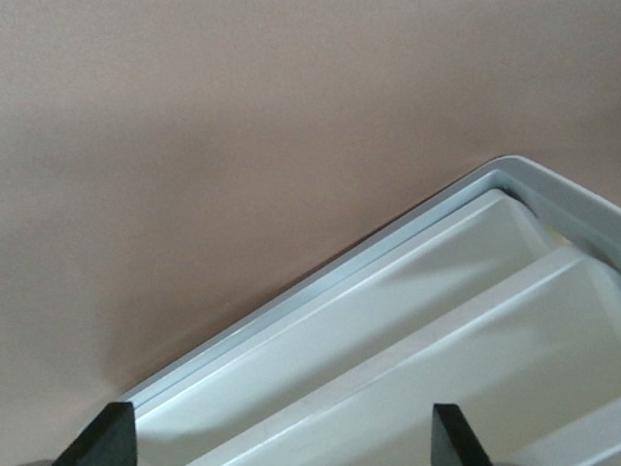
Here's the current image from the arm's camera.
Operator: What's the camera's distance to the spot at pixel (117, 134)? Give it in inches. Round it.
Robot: 9 inches, roughly.
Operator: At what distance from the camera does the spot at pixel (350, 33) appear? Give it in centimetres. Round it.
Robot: That's 23 centimetres.
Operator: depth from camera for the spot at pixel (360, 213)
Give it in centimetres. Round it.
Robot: About 26 centimetres from the camera.
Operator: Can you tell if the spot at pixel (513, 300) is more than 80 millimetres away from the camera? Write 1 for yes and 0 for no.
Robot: 1
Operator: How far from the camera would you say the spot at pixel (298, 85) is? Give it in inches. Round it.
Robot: Estimated at 9 inches.
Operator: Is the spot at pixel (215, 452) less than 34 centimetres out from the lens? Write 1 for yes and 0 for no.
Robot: 1
